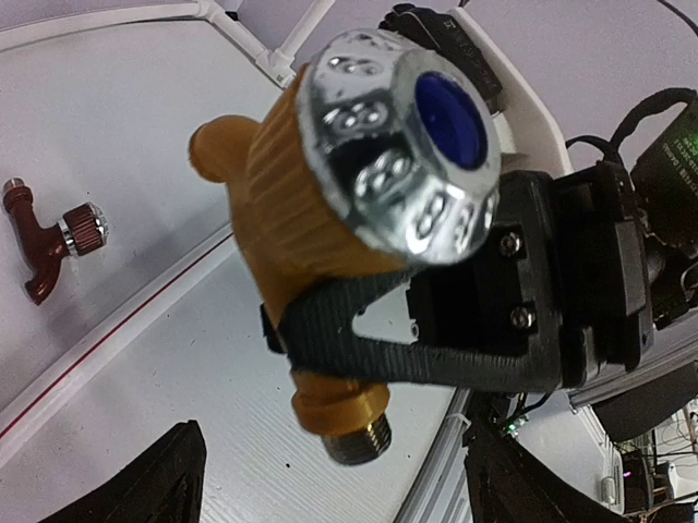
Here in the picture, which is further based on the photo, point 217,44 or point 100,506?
point 217,44

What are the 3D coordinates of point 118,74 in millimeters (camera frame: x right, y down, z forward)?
(-276, -224, 369)

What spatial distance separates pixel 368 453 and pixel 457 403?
387 mm

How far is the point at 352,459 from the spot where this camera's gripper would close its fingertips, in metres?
0.009

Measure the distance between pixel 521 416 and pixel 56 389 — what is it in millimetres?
549

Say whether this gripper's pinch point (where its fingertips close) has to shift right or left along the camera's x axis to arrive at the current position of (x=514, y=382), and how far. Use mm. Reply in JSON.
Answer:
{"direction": "right", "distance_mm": 48}

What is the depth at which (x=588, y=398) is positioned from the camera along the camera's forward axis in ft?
1.96

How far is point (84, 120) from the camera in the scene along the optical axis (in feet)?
1.03

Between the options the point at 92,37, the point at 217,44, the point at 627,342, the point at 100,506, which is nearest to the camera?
the point at 100,506

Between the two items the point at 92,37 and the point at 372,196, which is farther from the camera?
the point at 92,37

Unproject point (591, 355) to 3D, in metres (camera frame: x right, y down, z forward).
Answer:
(0.078, 0.031, 0.094)

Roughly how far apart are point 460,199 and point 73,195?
1.114 ft

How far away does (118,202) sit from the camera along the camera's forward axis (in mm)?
301

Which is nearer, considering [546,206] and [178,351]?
[546,206]

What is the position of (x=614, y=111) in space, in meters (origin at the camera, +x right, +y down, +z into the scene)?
(0.400, -0.208, 0.410)

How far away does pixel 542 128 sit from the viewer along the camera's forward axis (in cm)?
11.6

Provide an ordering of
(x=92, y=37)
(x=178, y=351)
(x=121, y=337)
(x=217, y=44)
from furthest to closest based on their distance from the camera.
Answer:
1. (x=217, y=44)
2. (x=92, y=37)
3. (x=178, y=351)
4. (x=121, y=337)

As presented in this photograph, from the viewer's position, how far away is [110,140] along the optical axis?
0.33 m

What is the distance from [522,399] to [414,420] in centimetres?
20.8

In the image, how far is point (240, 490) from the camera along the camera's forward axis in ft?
0.80

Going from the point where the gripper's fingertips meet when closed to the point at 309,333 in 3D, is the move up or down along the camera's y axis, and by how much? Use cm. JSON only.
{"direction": "up", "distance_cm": 3.3}

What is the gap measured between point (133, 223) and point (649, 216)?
1.213 feet

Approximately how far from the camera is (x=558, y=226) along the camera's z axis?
102 millimetres

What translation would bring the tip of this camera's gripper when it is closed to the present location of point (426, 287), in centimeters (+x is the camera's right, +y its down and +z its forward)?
(3.1, -4.0, 3.9)

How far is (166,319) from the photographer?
28.1cm

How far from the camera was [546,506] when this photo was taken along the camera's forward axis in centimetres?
5.4

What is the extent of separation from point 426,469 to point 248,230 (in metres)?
0.38
